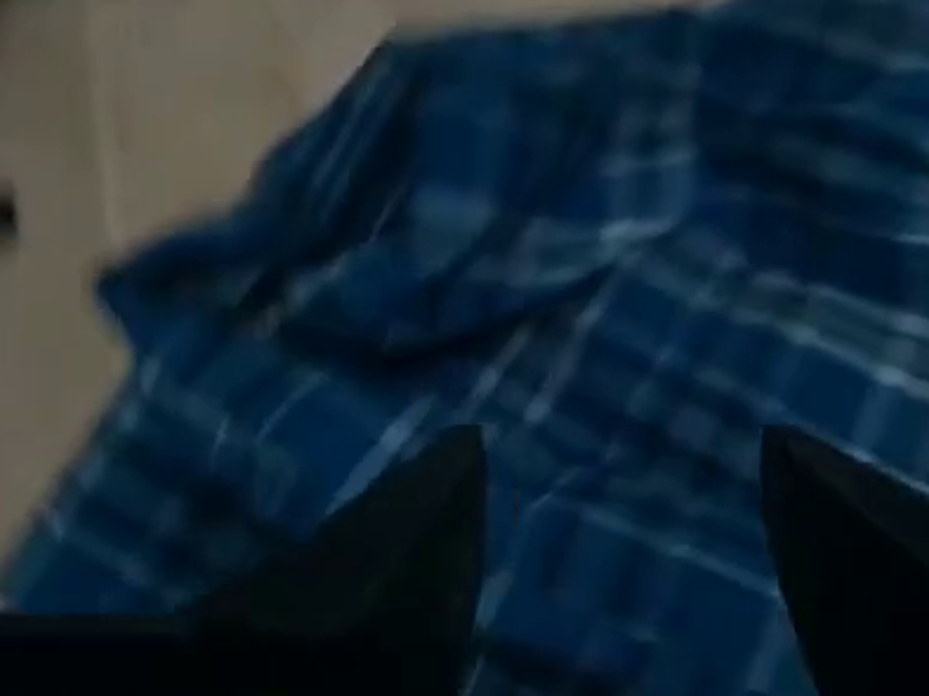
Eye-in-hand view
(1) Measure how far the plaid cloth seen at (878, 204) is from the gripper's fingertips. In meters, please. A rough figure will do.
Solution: about 0.19 m
